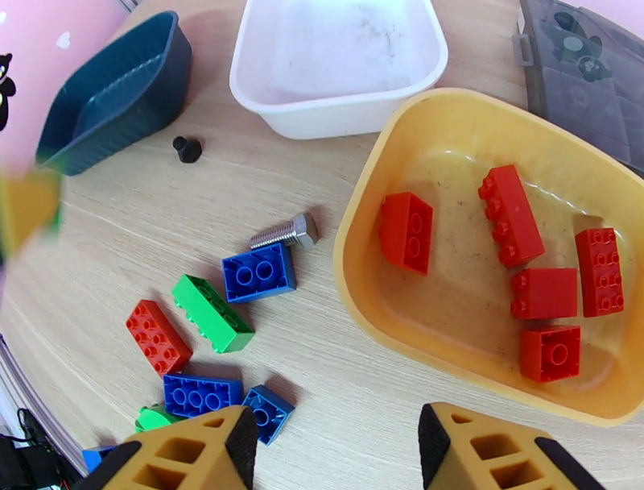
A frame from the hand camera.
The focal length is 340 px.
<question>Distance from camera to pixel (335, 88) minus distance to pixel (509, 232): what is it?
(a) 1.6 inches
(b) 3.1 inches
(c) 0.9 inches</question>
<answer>(b)</answer>
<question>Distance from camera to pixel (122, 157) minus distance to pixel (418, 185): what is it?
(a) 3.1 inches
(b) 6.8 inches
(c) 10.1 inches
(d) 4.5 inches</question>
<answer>(a)</answer>
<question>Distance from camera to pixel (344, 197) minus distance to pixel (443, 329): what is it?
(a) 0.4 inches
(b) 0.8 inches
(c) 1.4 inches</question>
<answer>(c)</answer>
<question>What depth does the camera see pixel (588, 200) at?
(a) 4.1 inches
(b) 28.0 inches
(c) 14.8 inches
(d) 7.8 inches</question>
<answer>(d)</answer>
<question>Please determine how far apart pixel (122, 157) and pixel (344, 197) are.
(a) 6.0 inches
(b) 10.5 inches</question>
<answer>(b)</answer>
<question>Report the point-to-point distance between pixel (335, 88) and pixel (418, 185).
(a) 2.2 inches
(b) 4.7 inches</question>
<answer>(b)</answer>
